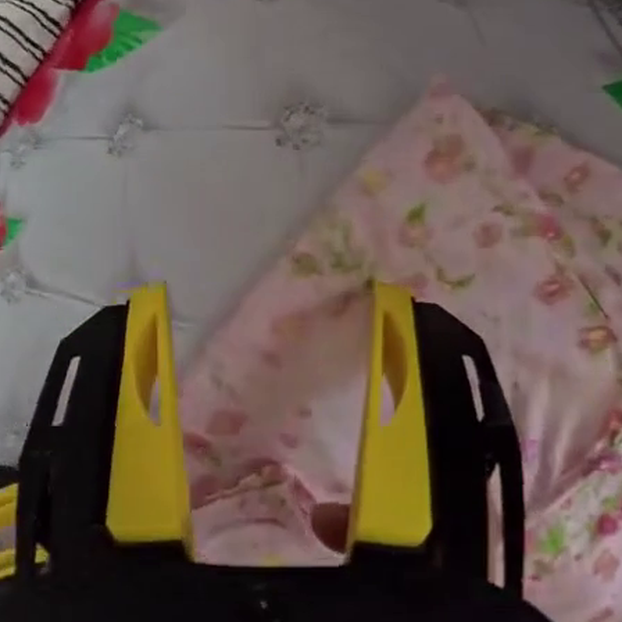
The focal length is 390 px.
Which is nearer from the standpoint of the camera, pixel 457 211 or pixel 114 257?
pixel 457 211

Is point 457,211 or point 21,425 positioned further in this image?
point 21,425

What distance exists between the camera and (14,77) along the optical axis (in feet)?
0.792

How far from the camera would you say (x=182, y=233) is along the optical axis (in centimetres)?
19.7

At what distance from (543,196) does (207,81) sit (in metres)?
0.195

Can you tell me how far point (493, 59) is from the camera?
0.173 meters

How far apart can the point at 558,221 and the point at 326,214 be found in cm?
10.3

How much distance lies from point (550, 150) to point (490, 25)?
0.085 meters

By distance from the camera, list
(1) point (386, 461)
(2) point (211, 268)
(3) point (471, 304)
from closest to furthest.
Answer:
(1) point (386, 461) → (3) point (471, 304) → (2) point (211, 268)

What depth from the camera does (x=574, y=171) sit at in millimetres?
156

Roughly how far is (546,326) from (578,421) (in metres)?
0.040

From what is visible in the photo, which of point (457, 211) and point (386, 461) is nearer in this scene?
point (386, 461)

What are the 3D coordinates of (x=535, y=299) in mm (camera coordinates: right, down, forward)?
(88, -4, 141)

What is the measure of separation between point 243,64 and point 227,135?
0.167 feet

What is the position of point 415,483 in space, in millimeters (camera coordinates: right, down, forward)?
(20, 32, 69)

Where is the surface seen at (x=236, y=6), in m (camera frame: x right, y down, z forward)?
(-0.043, -0.205, 0.211)

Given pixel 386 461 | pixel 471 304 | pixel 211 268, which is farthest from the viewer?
pixel 211 268

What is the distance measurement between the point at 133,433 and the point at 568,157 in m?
0.206

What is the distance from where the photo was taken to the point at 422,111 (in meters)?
0.173

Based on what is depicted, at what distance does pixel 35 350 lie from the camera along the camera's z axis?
211mm

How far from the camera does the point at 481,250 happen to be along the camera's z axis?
15.0cm

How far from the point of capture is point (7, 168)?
243 mm

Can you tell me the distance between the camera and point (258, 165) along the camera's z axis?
0.192 metres
